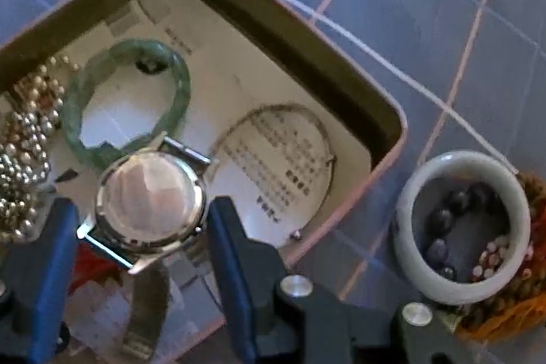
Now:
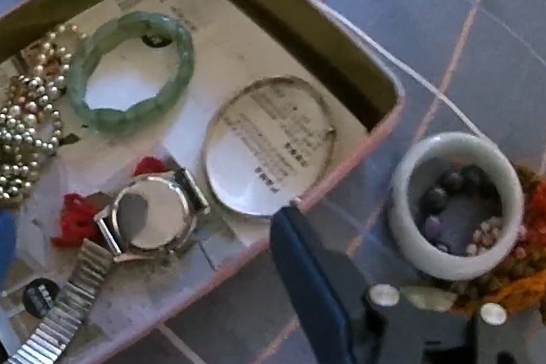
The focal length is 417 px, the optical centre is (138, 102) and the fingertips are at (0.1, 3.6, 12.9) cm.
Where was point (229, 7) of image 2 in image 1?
[225, 25]
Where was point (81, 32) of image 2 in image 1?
[73, 63]
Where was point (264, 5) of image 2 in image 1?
[261, 23]
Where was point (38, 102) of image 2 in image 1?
[33, 140]
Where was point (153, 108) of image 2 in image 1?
[150, 142]
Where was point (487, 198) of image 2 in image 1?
[494, 215]
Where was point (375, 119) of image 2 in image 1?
[378, 143]
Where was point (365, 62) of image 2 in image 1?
[363, 84]
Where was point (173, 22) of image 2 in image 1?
[167, 49]
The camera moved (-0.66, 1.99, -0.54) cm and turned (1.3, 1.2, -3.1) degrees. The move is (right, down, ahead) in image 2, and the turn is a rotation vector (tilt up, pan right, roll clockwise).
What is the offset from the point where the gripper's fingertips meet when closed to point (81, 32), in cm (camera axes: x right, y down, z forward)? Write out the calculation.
In image 1: (73, 63)
Lens distortion: small
Corrected for the turn = (73, 63) rotated by (-1.3, -1.2, 3.1) degrees = (66, 69)
Shift in y = 69 - 32 = 37 px
Pixels from centre = 69 - 102 = -33 px
Depth = (focal length · move down - pixels from centre · move ahead) / shift = (417 · 1.99 - (-33) · (-0.54)) / 37 = (829.83 - 17.82) / 37 = 812.01 / 37 = 21.9 cm
Right of the camera = (x - centre x) · depth / focal length = (81 - 138) · 21.9 / 417 = -3.0 cm
Down from the camera = (y - centre y) · depth / focal length = (32 - 102) · 21.9 / 417 = -3.7 cm
Offset = (right, down, depth) - fingertips = (-3.0, -3.7, 21.9) - (0.1, 3.6, 12.9) = (-3.1, -7.3, 9.0) cm
Between the fingers? no
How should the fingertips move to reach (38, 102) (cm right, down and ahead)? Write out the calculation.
In image 1: (33, 140)
Lens distortion: small
Corrected for the turn = (33, 140) rotated by (-1.3, -1.2, 3.1) degrees = (21, 144)
Shift in y = 144 - 102 = 42 px
Pixels from centre = 144 - 102 = 42 px
Depth = (focal length · move down - pixels from centre · move ahead) / shift = (417 · 1.99 - 42 · (-0.54)) / 42 = (829.83 - (-22.68)) / 42 = 852.51 / 42 = 20.3 cm
Right of the camera = (x - centre x) · depth / focal length = (38 - 138) · 20.3 / 417 = -4.9 cm
Down from the camera = (y - centre y) · depth / focal length = (102 - 102) · 20.3 / 417 = 0.0 cm
Offset = (right, down, depth) - fingertips = (-4.9, 0.0, 20.3) - (0.1, 3.6, 12.9) = (-5.0, -3.6, 7.4) cm
Between the fingers? no
